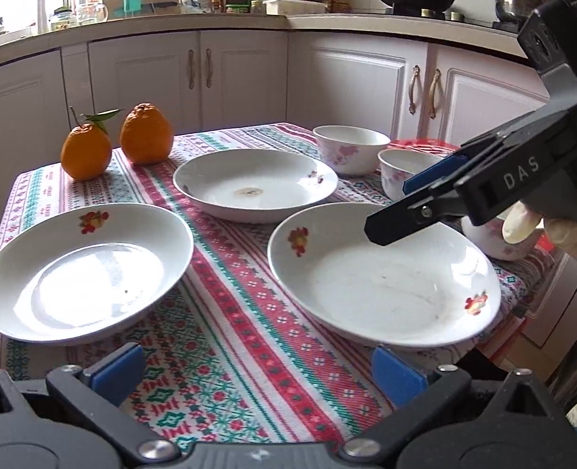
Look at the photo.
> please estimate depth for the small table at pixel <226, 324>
Along the camera's viewing axis, the small table at pixel <226, 324> is 23.0 cm out.
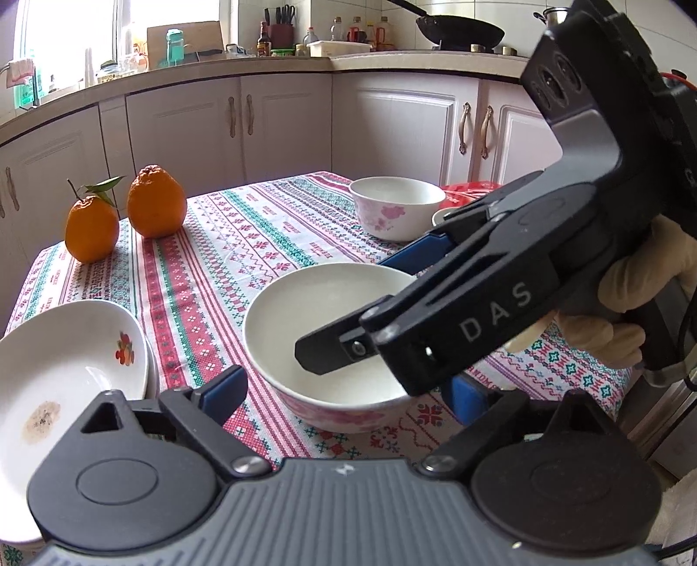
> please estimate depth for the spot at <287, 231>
Along the camera's viewing axis, the spot at <287, 231> is 37.9 cm out.
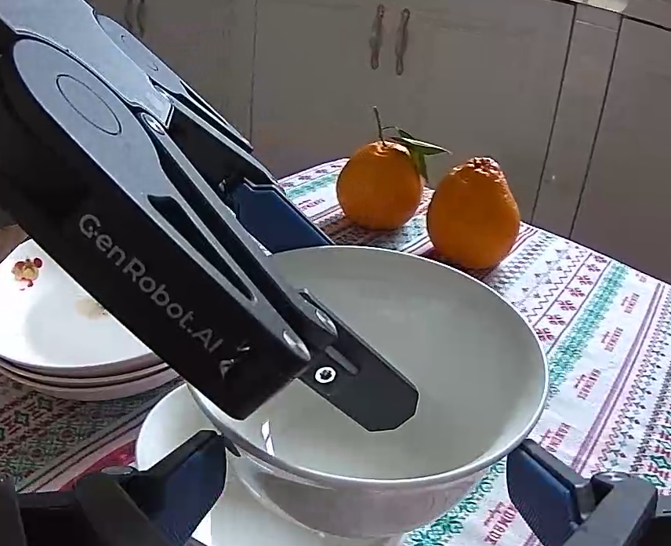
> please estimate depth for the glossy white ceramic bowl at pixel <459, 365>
Along the camera's viewing axis, the glossy white ceramic bowl at pixel <459, 365> is 18.4 cm out.
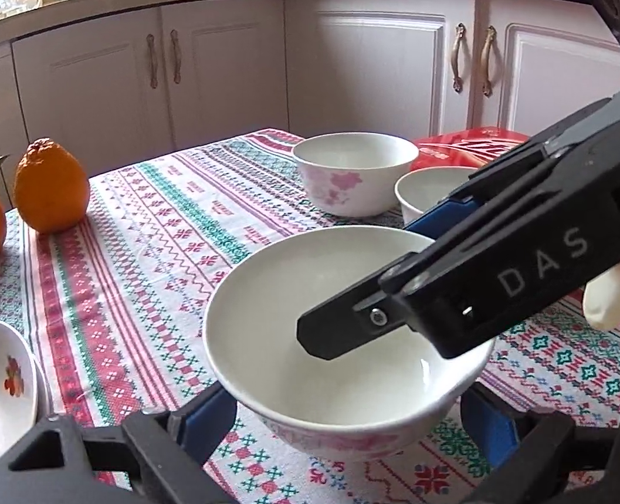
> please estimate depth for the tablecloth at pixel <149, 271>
Along the camera's viewing axis, the tablecloth at pixel <149, 271> is 32.1 cm out.
